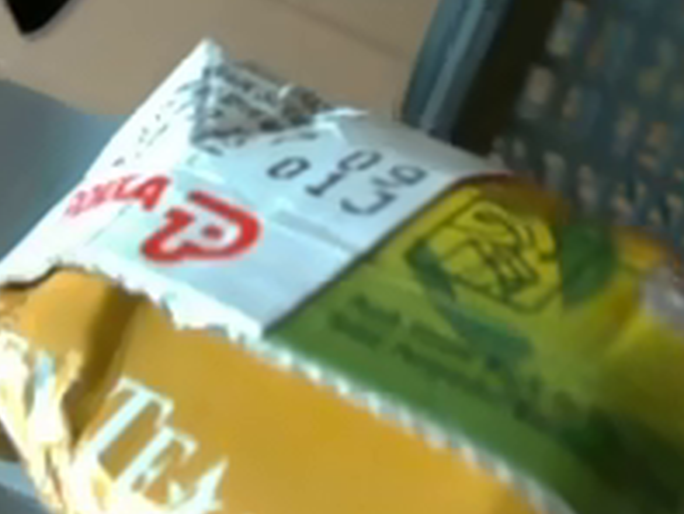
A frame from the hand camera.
Operator: Estimate how far from the lens the surface at <605, 376> is. Answer in a sentence.
Robot: The surface at <605, 376> sits about 7.5 centimetres away.
Operator: what is distance of the surface at <519, 307> to the camera
Tell me briefly.
Robot: Looks like 7.9 centimetres.
Operator: How far away from the viewer does the surface at <460, 390> sit? Tell me briefly.
Robot: Estimated at 7.2 centimetres.
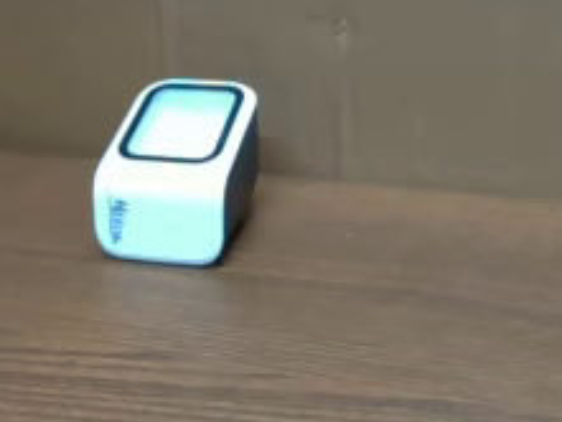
Operator: Estimate how far from the lens the surface at <283, 374> is. Answer in a sentence.
Robot: The surface at <283, 374> sits about 43.2 centimetres away.
Operator: what is distance of the surface at <405, 387> to the camera
Tell me briefly.
Robot: Looks like 41.8 centimetres.
Operator: How far away from the viewer does the surface at <370, 382> sit? Tell me briefly.
Robot: Estimated at 42.2 centimetres.
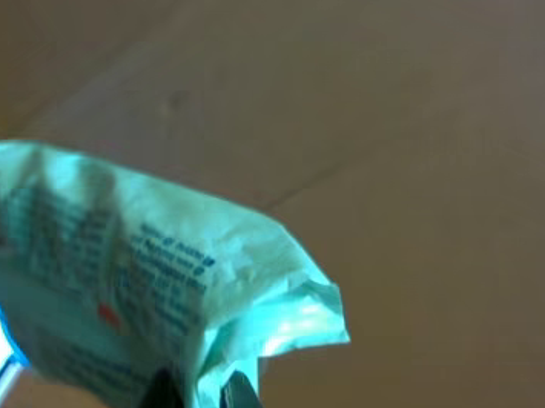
Operator: Estimate how far from the lens the surface at <217, 85> is. Answer in a sentence.
Robot: The surface at <217, 85> sits about 31.0 centimetres away.
Operator: what is distance of the surface at <226, 275> to the camera
Tell me briefly.
Robot: Looks like 8.9 centimetres.
Operator: How far away from the viewer does the surface at <367, 25> sit? Tell me briefly.
Robot: Estimated at 29.4 centimetres.
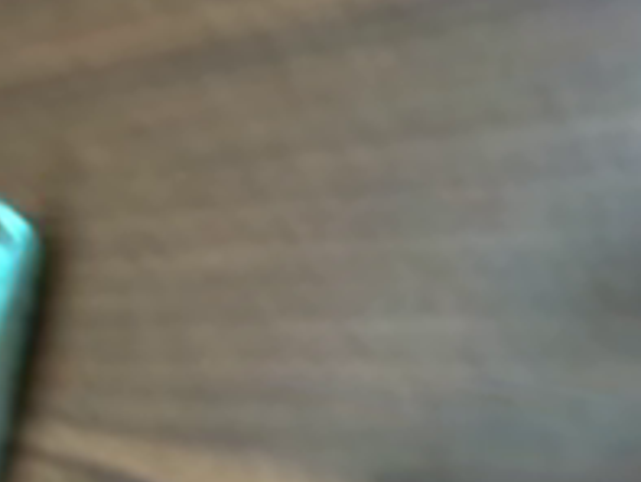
Operator: Estimate how far from the lens the surface at <414, 457> is. Answer in a sentence.
Robot: The surface at <414, 457> sits about 17.5 centimetres away.
Operator: what is distance of the surface at <545, 50> to the camera
Tell me briefly.
Robot: Looks like 17.7 centimetres.
Operator: How far away from the viewer does the surface at <499, 480> sit? Tell me briefly.
Robot: Estimated at 17.0 centimetres.
